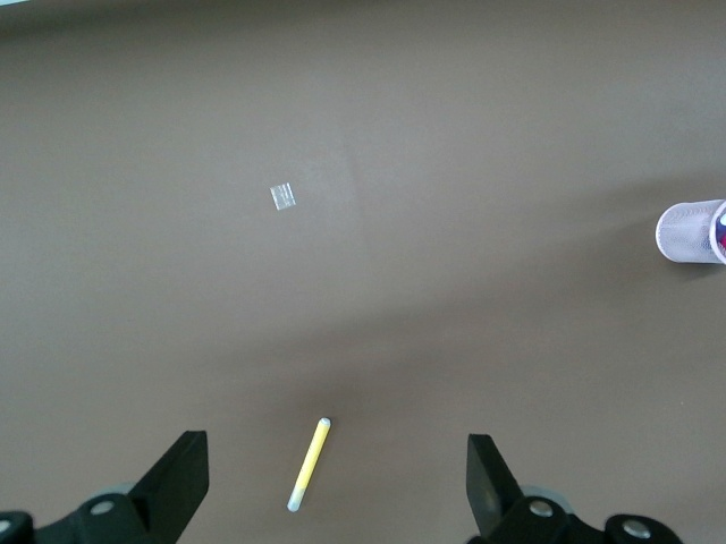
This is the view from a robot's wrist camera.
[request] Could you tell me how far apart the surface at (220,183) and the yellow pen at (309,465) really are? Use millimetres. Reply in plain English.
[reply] My estimate is 383 mm.
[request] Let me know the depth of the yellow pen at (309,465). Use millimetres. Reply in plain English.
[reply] It's 579 mm away.
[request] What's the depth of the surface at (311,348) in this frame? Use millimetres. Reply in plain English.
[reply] About 574 mm from the camera.
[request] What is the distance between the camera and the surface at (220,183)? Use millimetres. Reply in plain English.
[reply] It's roughly 548 mm from the lens.
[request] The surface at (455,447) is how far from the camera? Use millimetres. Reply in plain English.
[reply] About 599 mm from the camera.
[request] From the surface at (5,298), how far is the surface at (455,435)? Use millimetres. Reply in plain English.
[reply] Roughly 606 mm in a straight line.
